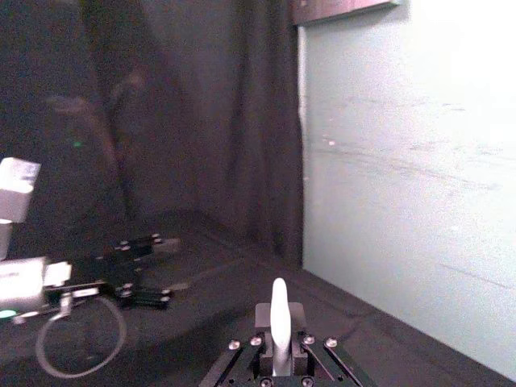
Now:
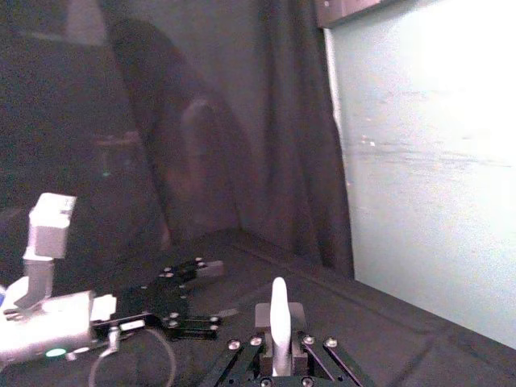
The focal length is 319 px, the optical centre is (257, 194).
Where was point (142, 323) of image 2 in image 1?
[95, 291]
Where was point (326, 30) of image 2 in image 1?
[301, 28]
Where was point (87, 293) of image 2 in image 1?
[41, 259]
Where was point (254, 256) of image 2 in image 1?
[209, 238]
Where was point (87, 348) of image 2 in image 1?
[36, 313]
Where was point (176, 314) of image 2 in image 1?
[130, 285]
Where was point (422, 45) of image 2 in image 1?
[384, 58]
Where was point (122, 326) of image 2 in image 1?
[74, 293]
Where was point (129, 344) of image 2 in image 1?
[79, 311]
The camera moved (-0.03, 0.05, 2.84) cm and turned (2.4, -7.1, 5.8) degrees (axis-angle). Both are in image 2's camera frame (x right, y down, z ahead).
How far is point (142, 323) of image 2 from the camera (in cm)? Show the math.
In image 1: (95, 291)
Lens distortion: small
Corrected for the turn = (95, 291) rotated by (-2.4, 7.1, -5.8) degrees = (151, 314)
Shift in x = 151 - 142 = 9 px, too small to triangulate
Depth by eye ≈ 34.8 cm
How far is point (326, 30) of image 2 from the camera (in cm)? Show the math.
In image 1: (301, 28)
Lens distortion: small
Corrected for the turn = (301, 28) rotated by (-2.4, 7.1, -5.8) degrees = (324, 36)
Shift in y = 36 - 30 = 6 px, too small to triangulate
Depth by eye ≈ 80.3 cm
